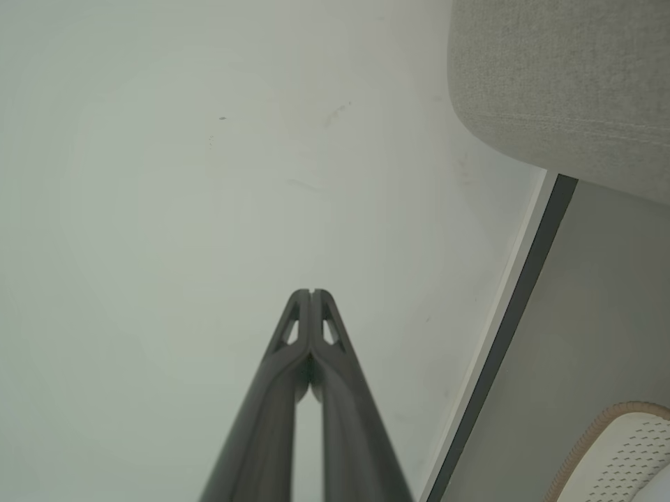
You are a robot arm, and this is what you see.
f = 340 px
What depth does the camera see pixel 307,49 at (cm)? Pixel 307,49 appears at a camera distance of 48.9 centimetres.
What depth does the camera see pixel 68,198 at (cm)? Pixel 68,198 appears at a camera distance of 51.6 centimetres.
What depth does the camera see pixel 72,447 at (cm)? Pixel 72,447 appears at a camera distance of 70.8 centimetres.
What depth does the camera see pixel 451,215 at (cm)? Pixel 451,215 appears at a camera distance of 60.1 centimetres.
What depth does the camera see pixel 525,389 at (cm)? Pixel 525,389 appears at a camera distance of 67.7 centimetres.
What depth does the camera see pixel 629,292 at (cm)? Pixel 629,292 appears at a camera distance of 49.9 centimetres.
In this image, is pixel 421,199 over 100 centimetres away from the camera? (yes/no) No.
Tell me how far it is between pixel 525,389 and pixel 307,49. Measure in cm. The vector from pixel 525,389 to pixel 307,49 has a length of 72.9 centimetres.
